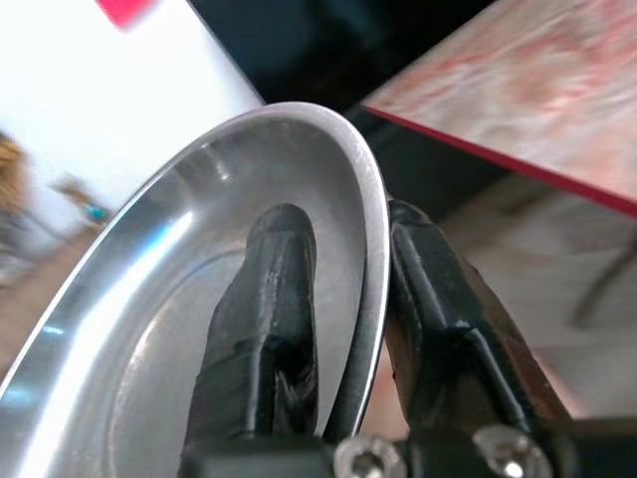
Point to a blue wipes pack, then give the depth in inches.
No blue wipes pack in view, so I can't say.
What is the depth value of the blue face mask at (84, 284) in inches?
This photo doesn't show any blue face mask.
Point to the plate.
(149, 358)
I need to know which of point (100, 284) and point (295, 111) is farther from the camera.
Point (100, 284) is the farther one.
